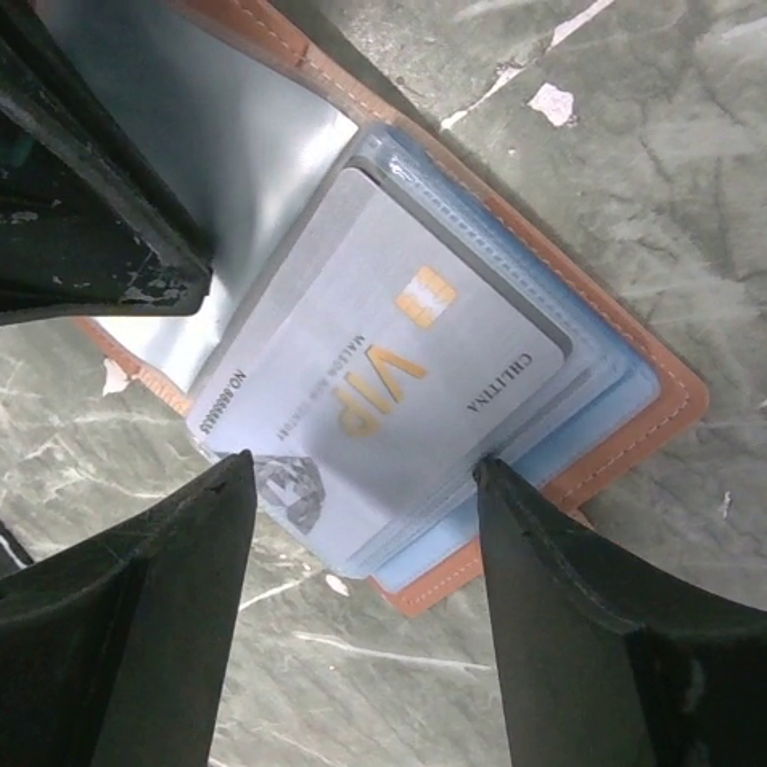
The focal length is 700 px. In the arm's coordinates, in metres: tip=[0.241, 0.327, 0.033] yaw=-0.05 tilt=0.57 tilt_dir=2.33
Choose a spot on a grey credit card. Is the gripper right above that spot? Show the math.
Grey credit card: pixel (388, 370)
Going straight down, the gripper lands at: (378, 453)
Error right in the picture ≈ 0.003 m
Error up in the picture ≈ 0.021 m
Picture right, in the arm's axes = (cos(yaw), sin(yaw)) = (cos(-0.05), sin(-0.05)) = (0.999, -0.050)
Picture up, in the arm's axes = (-sin(yaw), cos(yaw)) = (0.050, 0.999)
Move = error right × picture right + error up × picture up = 0.003 × (0.999, -0.050) + 0.021 × (0.050, 0.999) = (0.004, 0.021) m
New position = tip + move = (0.241, 0.327) + (0.004, 0.021) = (0.245, 0.348) m
Distance to move = √(0.004² + 0.021²) = 0.021 m
Lined up (within 0.02 m)? 0.021 ≥ 0.02, so no
